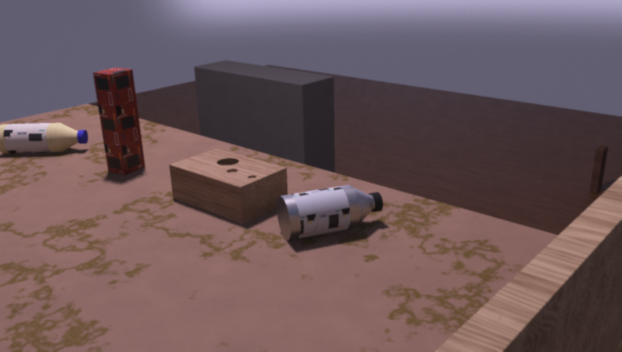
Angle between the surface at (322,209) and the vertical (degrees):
31
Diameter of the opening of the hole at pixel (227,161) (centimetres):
3.8
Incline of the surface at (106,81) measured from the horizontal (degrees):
90
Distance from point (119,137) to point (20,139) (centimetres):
28.9
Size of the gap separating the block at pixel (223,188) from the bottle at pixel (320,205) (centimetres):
5.7
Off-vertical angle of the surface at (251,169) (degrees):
90
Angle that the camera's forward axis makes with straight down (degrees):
69
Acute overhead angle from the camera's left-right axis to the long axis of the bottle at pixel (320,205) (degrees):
20
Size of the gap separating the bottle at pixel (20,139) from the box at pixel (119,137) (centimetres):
13.9
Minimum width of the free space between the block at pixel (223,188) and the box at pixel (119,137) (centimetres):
16.7
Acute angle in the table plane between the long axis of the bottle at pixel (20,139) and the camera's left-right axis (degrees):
1
